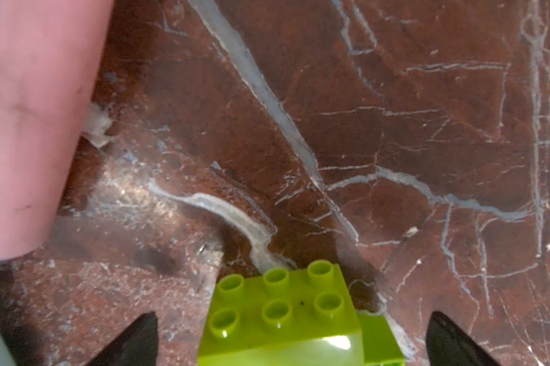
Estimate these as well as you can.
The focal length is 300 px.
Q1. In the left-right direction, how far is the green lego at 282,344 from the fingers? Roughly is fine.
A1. 2 millimetres left

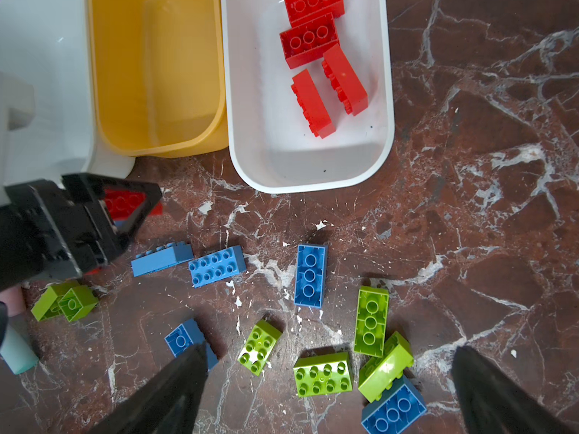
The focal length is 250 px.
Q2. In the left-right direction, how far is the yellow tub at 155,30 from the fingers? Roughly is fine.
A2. 229 millimetres left

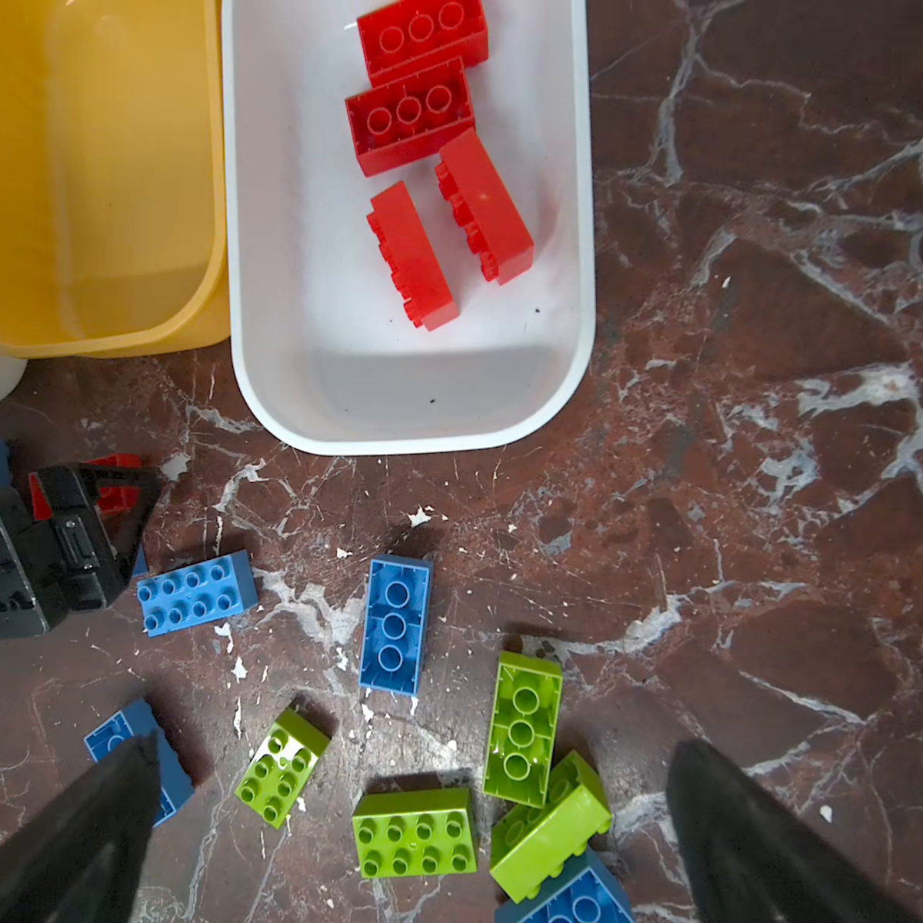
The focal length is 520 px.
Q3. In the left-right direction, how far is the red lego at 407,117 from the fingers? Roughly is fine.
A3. 4 millimetres right

